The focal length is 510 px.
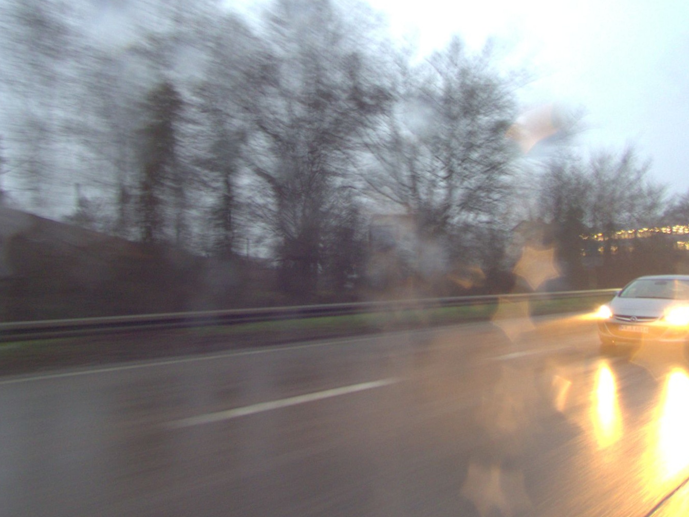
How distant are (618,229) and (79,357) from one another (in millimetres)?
39227

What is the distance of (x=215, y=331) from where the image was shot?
11.8 metres

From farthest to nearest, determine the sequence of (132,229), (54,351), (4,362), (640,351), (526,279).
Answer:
(526,279)
(132,229)
(640,351)
(54,351)
(4,362)

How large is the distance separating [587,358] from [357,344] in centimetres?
418

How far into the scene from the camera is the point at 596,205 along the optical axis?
111 ft

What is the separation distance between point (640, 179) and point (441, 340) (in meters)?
31.7

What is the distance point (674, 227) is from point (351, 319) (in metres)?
36.1

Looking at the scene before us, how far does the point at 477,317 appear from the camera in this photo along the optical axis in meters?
16.6

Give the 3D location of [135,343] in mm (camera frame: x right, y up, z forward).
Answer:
(-4020, -1570, 9518)

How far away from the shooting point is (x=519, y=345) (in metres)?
10.6

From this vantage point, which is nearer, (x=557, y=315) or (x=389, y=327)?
(x=389, y=327)

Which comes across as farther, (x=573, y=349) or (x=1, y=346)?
(x=573, y=349)

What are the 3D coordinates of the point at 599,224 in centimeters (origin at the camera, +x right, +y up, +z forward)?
(1718, 221, 3586)

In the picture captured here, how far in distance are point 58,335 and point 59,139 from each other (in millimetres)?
4007

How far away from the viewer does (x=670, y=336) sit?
10107 mm

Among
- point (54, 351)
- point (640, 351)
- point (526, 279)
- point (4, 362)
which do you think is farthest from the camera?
point (526, 279)

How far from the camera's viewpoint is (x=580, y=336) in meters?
12.3

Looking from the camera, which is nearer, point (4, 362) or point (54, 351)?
point (4, 362)

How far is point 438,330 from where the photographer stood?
13.4 m

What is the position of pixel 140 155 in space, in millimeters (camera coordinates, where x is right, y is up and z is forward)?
(-5264, 2557, 12830)

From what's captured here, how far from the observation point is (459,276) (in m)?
25.4

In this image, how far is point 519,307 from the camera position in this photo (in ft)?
68.8

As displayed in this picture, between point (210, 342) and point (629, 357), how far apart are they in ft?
27.1
